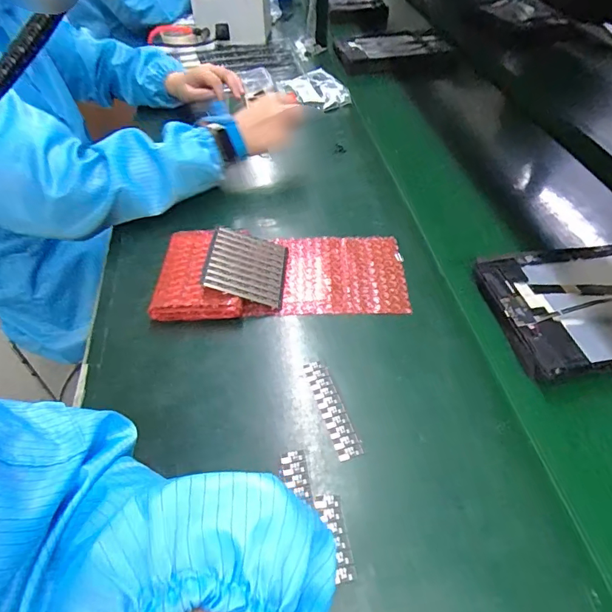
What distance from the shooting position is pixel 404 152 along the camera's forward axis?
3.497 ft

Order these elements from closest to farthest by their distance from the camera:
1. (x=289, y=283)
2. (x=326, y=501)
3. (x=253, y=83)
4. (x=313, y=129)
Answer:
(x=326, y=501)
(x=289, y=283)
(x=313, y=129)
(x=253, y=83)

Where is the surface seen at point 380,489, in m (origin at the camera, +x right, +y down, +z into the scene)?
(0.058, 0.143, 0.340)

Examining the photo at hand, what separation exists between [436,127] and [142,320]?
872 millimetres

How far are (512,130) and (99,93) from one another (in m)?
0.968

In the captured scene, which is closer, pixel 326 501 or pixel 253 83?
pixel 326 501

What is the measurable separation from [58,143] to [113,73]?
31.8cm

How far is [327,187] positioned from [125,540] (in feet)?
1.865

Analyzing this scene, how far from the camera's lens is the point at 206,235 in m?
0.508

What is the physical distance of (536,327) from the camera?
0.414m

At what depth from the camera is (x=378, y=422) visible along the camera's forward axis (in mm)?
376

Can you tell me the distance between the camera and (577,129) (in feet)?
3.624

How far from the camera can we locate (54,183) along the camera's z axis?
508 mm

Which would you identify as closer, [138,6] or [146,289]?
[146,289]

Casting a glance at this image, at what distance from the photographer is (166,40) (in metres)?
0.970

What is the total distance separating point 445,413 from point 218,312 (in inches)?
9.36

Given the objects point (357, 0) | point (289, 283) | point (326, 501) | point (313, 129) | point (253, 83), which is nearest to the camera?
point (326, 501)

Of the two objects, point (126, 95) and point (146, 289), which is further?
point (126, 95)

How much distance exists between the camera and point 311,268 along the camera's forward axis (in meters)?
0.501

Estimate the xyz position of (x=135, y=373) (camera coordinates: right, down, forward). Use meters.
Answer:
(-0.166, 0.066, 0.426)

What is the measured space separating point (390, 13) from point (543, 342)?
103.0 cm

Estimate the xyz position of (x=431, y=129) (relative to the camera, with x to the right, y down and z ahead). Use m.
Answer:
(0.296, -0.415, 1.043)

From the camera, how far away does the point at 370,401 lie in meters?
0.390
